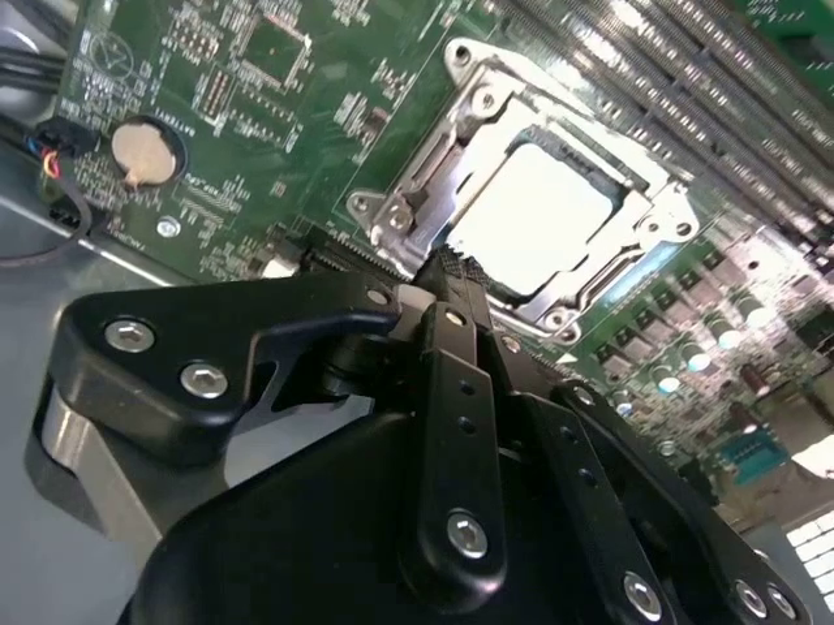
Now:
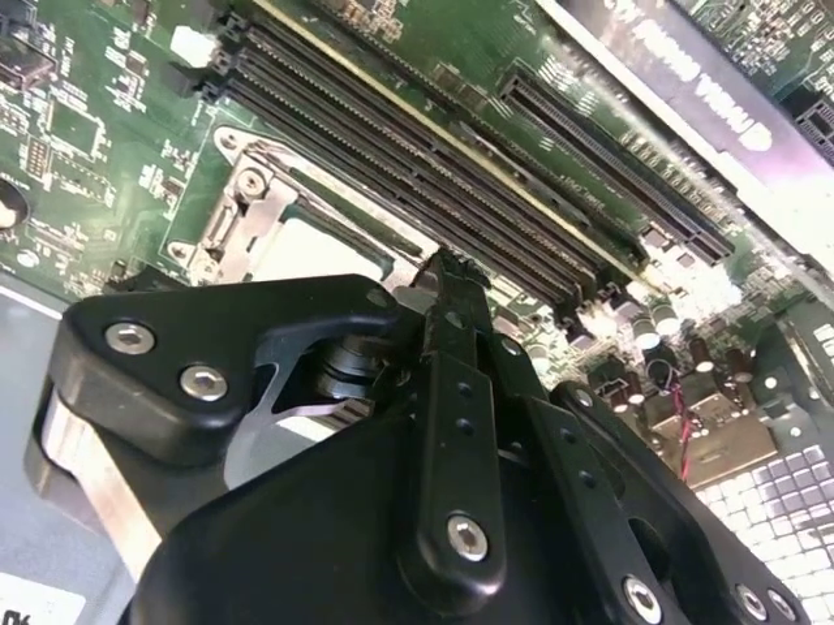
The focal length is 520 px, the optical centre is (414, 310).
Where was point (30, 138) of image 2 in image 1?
[215, 67]
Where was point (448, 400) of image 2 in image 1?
on the gripper
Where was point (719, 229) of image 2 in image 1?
out of view
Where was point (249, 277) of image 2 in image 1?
[450, 227]
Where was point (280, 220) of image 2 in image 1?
[507, 150]
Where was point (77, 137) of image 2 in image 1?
[274, 61]
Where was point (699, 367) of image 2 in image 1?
out of view
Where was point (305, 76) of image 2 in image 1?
out of view
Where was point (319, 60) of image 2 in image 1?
out of view
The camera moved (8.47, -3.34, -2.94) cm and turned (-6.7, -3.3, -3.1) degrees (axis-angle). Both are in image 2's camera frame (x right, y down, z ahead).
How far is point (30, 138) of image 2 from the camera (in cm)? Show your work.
In image 1: (215, 67)
Lens distortion: small
Without the rotation = (215, 67) rotated by (6.7, 3.3, 3.1) degrees = (252, -16)
Parallax in x = 252 − 30 = 222 px
Pixels from centre = 252 − 414 = -162 px
Depth = (focal length × move right − pixels from centre × move ahead) ÷ parallax = (520 × 8.47 − (-162) × (-2.94)) ÷ 222 = (4404.4 − 476.28) ÷ 222 = 3928.12 ÷ 222 = 17.7 cm
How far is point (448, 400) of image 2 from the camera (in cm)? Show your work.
In image 1: it moves with the camera, so can't triangulate
Depth ≈ 8.6 cm
